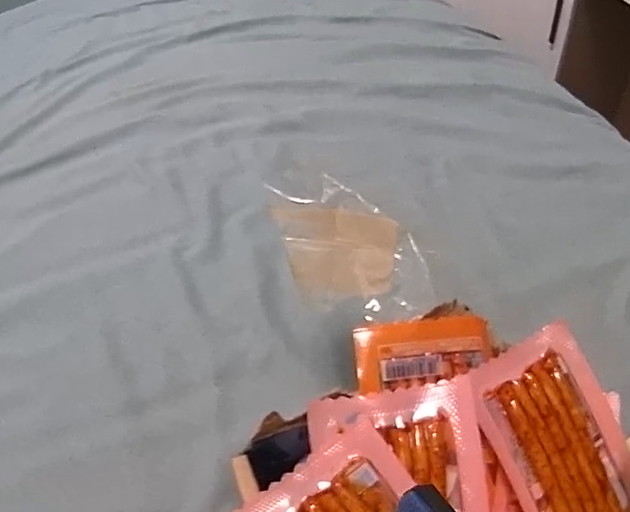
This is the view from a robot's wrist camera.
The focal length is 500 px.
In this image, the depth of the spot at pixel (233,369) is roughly 27 cm.
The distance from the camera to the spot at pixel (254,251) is 33 cm.
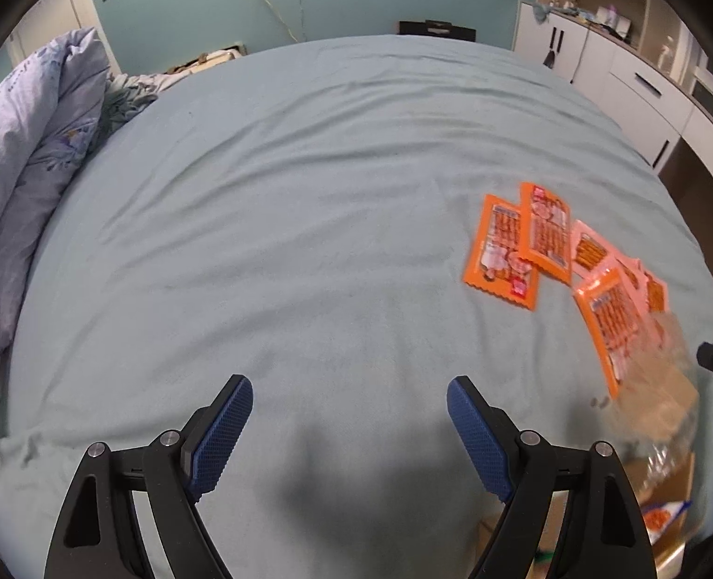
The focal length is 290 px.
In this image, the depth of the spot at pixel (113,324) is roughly 20 cm.
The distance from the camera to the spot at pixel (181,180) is 28 cm.
